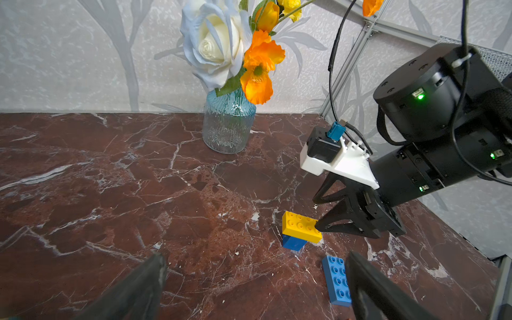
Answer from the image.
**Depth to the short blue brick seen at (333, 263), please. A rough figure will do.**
12 inches.

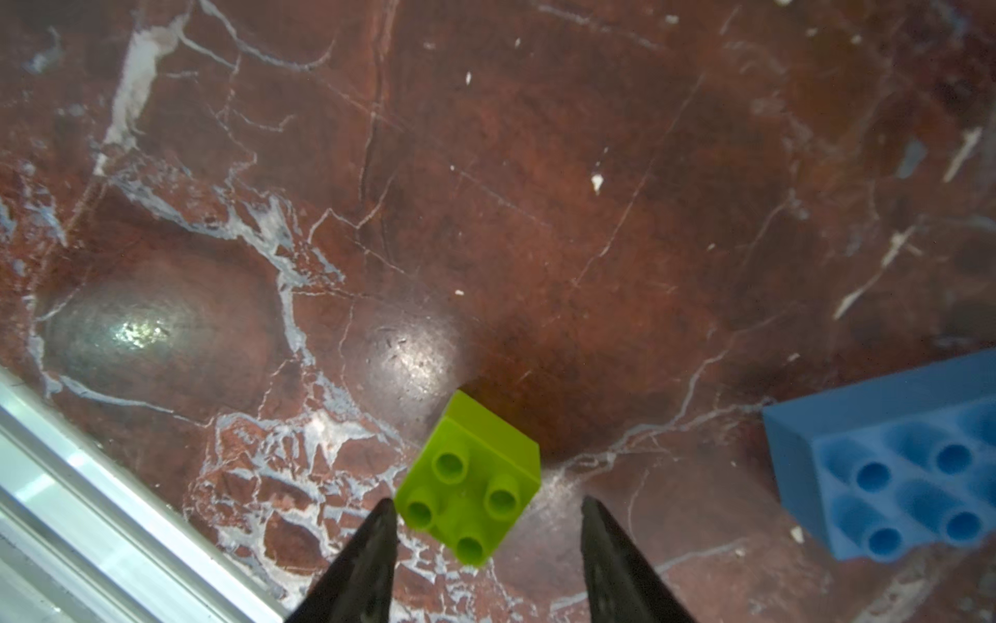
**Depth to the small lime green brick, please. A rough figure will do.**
4 inches.

